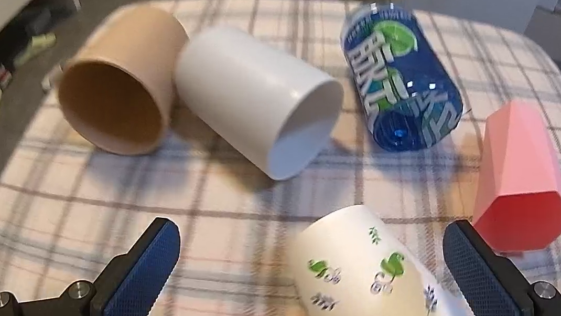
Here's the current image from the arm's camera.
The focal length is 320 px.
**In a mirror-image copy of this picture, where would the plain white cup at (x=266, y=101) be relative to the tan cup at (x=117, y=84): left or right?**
Left.

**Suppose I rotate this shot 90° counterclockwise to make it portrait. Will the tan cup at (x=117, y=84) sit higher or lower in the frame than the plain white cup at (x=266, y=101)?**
Lower.

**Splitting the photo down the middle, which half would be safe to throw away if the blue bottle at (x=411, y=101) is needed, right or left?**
Left.

